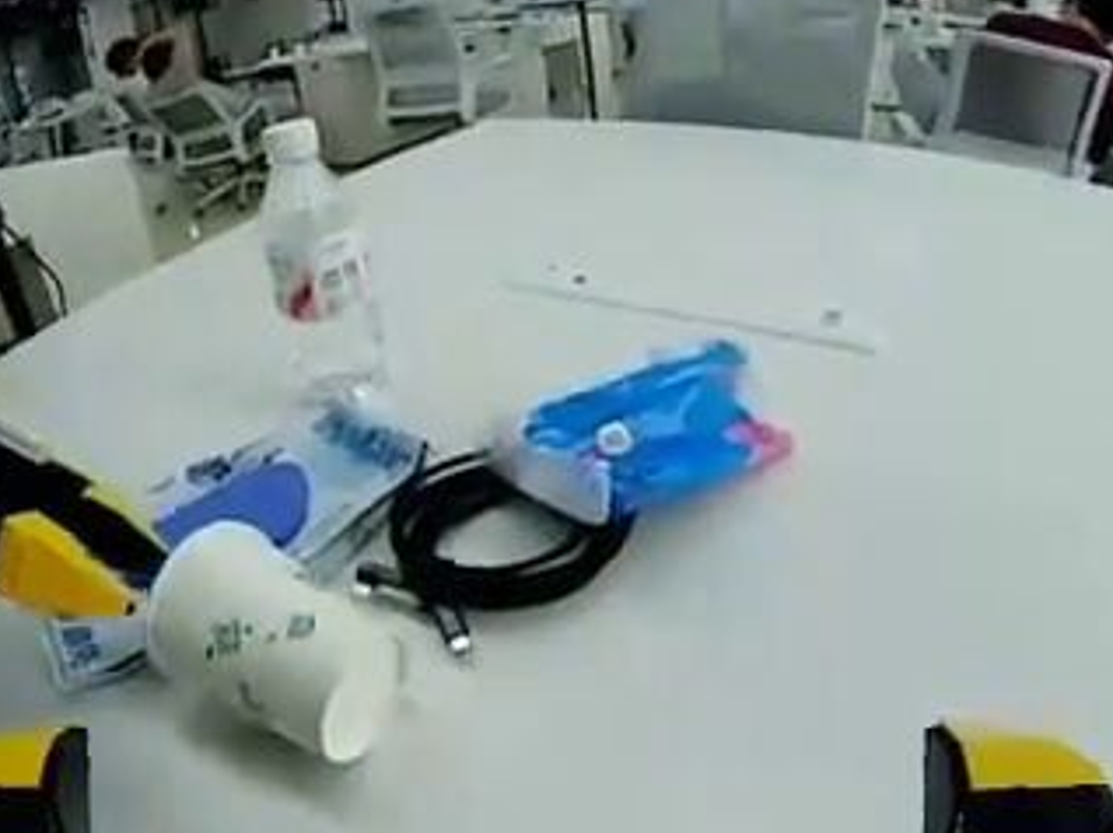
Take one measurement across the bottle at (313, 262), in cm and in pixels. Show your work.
Physical size ≈ 5.7 cm
Endpoints: (272, 271), (364, 251)
Size in pixels = √((364 - 272)² + (271 - 251)²) = 94 px
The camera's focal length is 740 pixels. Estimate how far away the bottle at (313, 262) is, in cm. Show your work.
Distance = focal length · physical size / size in pixels = 740 · 5.7 / 94 = 44.9 cm
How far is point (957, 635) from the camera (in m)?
0.256
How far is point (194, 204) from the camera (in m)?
4.232
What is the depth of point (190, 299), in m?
0.694
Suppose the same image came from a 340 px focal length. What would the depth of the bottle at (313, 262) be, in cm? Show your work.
Distance = focal length · physical size / size in pixels = 340 · 5.7 / 94 = 20.6 cm
